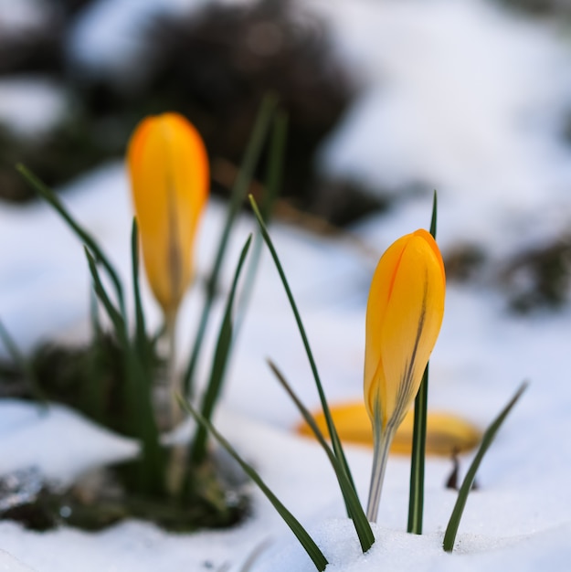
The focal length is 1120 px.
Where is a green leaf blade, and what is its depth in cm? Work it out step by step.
Location: (473, 471)
Endpoints: (442, 546), (524, 382)
Size in pixels = sqrt((524 - 442)^2 + (546 - 382)^2) = 183 px
Actual size ≈ 3.2 cm
Distance = focal length * actual size / size in pixels = 1120 * 3.2 / 183 = 19.6 cm
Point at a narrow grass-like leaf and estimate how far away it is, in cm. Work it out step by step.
Location: (420, 438)
Endpoints: (415, 534), (434, 191)
Size in pixels = sqrt((434 - 415)^2 + (534 - 191)^2) = 344 px
Actual size ≈ 6.4 cm
Distance = focal length * actual size / size in pixels = 1120 * 6.4 / 344 = 20.8 cm
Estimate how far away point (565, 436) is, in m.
0.27
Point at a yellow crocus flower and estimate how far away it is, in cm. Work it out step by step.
Location: (400, 339)
Endpoints: (370, 520), (419, 229)
Size in pixels = sqrt((419 - 370)^2 + (520 - 229)^2) = 295 px
Actual size ≈ 5.1 cm
Distance = focal length * actual size / size in pixels = 1120 * 5.1 / 295 = 19.4 cm
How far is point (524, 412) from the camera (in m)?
0.31
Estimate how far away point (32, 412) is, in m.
0.29
